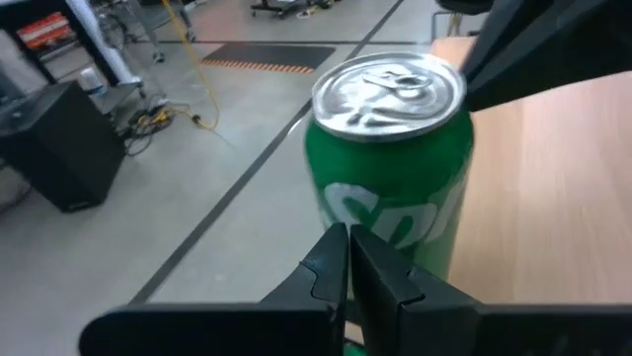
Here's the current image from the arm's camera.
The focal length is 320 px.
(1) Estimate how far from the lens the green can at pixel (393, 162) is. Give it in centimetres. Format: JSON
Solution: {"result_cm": 9.8}
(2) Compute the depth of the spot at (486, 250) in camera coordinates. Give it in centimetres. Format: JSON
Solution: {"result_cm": 19.4}
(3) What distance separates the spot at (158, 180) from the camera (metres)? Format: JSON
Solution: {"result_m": 1.981}
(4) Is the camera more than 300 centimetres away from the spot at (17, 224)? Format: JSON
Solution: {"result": false}
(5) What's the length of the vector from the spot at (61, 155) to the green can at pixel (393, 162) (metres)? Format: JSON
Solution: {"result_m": 2.105}
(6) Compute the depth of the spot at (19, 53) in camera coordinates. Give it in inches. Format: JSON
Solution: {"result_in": 92.2}
